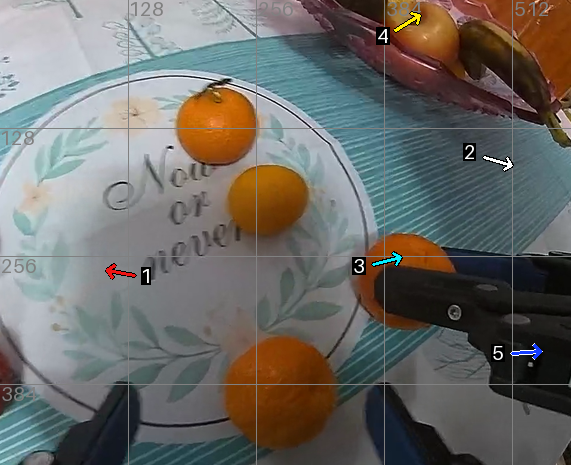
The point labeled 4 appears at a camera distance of 22.1 cm.
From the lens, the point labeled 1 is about 14.3 cm away.
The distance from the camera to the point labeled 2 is 27.7 cm.
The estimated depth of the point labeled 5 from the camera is 6.6 cm.
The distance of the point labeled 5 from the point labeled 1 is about 15.6 cm.
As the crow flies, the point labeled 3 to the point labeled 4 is 19.3 cm.
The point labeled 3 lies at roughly 14.6 cm from the camera.
